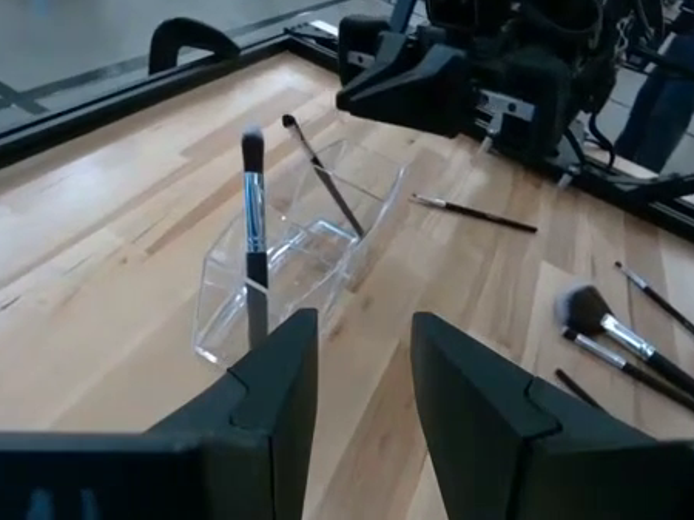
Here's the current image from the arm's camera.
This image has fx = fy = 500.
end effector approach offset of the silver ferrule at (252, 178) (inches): 7.2
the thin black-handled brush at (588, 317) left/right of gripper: right
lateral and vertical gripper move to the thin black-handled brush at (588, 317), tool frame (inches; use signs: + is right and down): (8.2, 5.5)
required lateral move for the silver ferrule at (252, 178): left
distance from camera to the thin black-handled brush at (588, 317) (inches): 16.5
